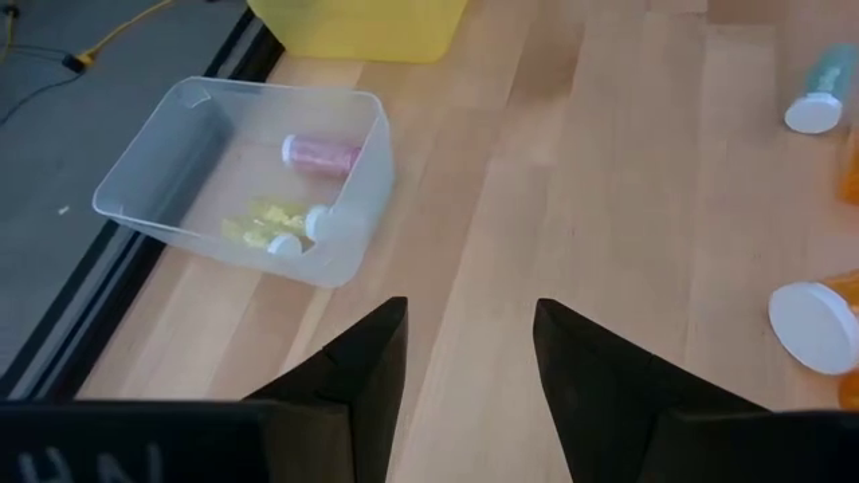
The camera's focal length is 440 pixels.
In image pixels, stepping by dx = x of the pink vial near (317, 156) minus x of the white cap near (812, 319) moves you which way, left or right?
left
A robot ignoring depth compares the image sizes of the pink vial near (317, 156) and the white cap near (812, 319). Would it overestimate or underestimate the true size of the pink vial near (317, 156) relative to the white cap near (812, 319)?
underestimate
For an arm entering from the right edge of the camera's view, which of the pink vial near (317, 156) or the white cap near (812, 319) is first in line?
the white cap
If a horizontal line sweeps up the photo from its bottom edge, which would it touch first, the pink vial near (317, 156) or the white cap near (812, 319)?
the white cap
